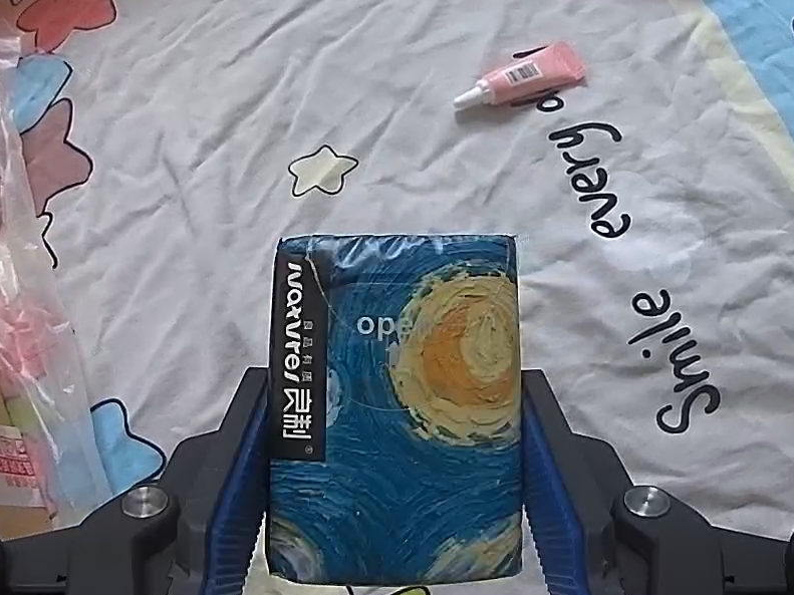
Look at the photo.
In a mirror-image copy of the picture, is the small pink tube located at (553,65) farther left than the blue tissue pack located at (397,364)?
=> yes
If the picture were flipped upside down, would the small pink tube located at (553,65) be below the blue tissue pack located at (397,364)?
=> yes
Would the centre of the photo get closer to the small pink tube located at (553,65) if the small pink tube located at (553,65) were nudged slightly rightward?
=> no
Pulling a blind down over this picture from the top, which disappears first: the blue tissue pack located at (397,364) or the small pink tube located at (553,65)?
=> the small pink tube
Suppose a leash fixed at the camera lets a toy go as far as the small pink tube located at (553,65) at most. Could the toy get to the blue tissue pack located at (397,364)?
=> yes
In a re-render with exponential distance fog, which would show stronger contrast, the blue tissue pack located at (397,364) or the small pink tube located at (553,65)?
=> the blue tissue pack
